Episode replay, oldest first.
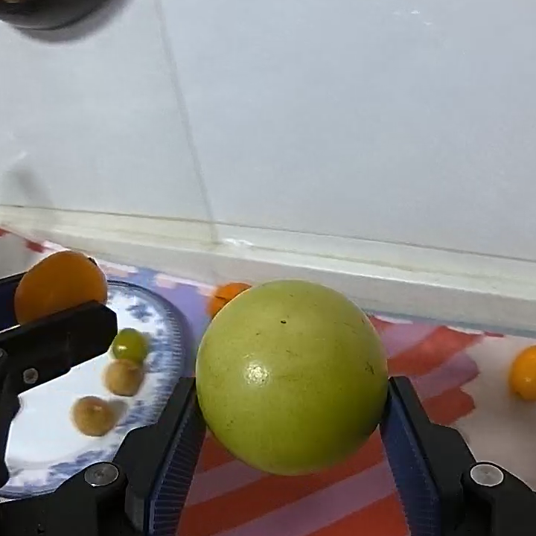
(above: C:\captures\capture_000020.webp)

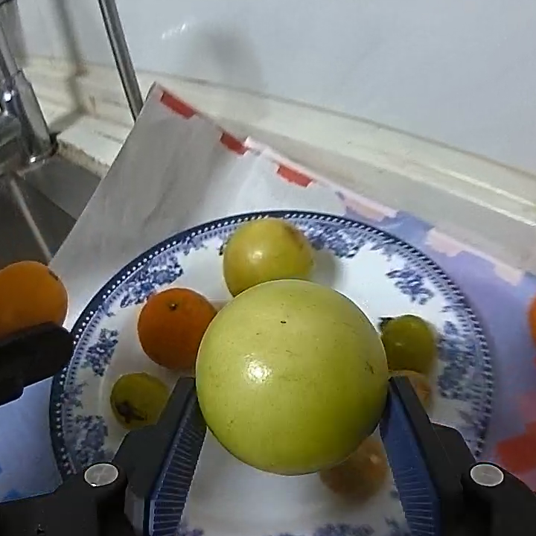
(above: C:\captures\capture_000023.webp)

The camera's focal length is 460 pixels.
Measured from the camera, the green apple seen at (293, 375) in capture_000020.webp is 9.7 cm away.
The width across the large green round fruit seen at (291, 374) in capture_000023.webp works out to 4.7 cm.
